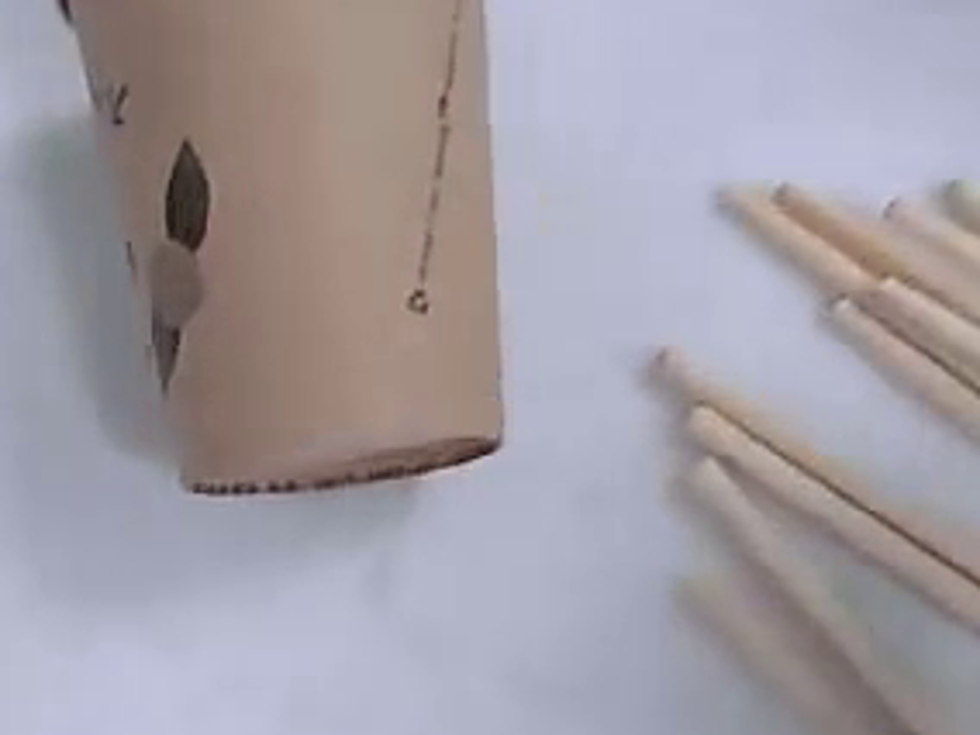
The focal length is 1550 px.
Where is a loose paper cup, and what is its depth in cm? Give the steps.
Position in the image: (295, 153)
Endpoints: (116, 173), (492, 164)
Size in pixels = √((492 - 116)² + (173 - 164)²) = 376 px
True size ≈ 5.6 cm
Depth = focal length × true size / size in pixels = 1550 × 5.6 / 376 = 23.1 cm
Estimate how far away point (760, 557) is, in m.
0.26
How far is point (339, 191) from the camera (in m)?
0.22
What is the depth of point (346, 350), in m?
0.22
